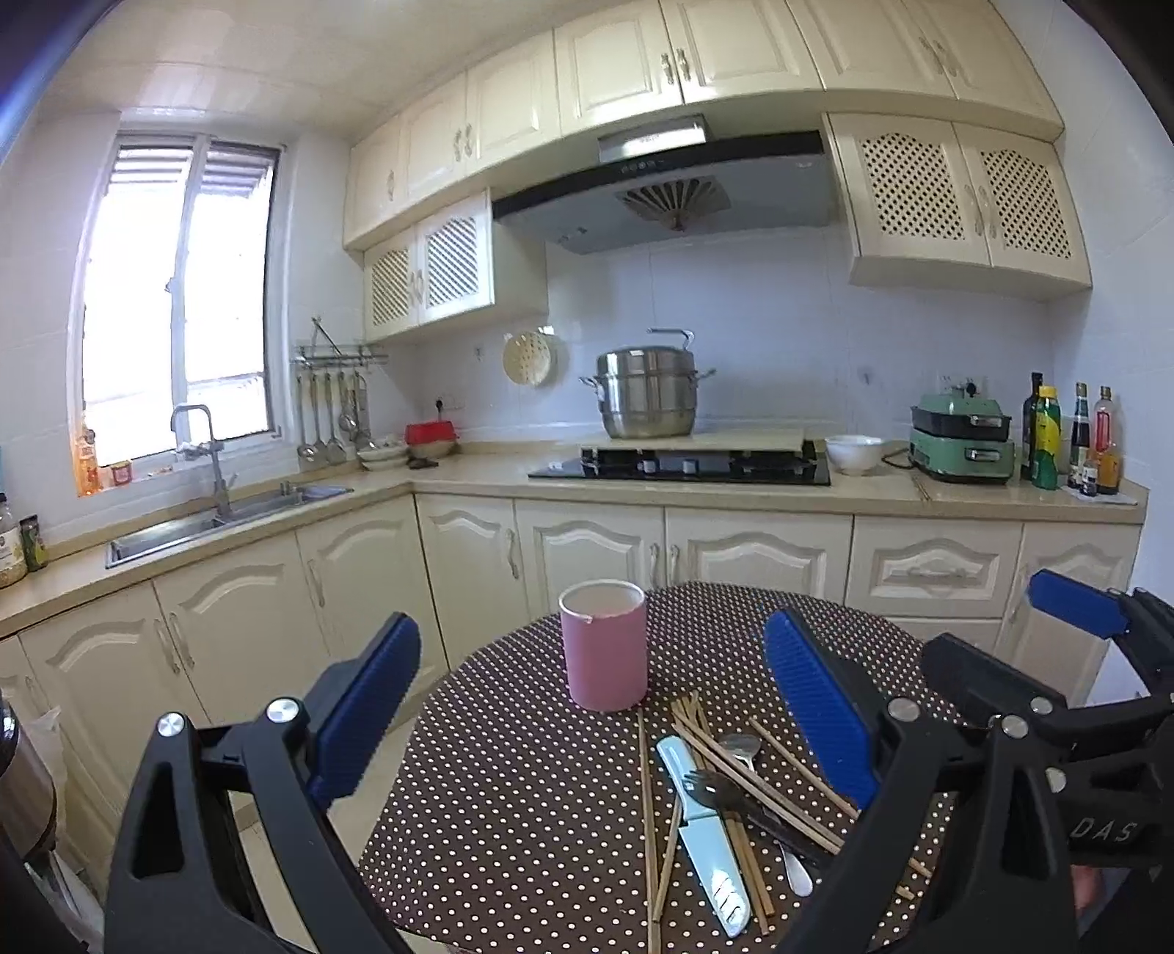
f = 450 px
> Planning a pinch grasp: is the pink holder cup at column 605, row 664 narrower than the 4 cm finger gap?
No.
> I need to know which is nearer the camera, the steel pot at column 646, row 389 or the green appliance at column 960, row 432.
the green appliance
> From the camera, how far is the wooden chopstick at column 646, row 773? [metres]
It's 0.285 m away.
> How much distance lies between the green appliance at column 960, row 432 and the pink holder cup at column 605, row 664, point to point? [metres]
Approximately 0.824 m.
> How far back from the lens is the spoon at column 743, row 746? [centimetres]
Maybe 29.6 cm.
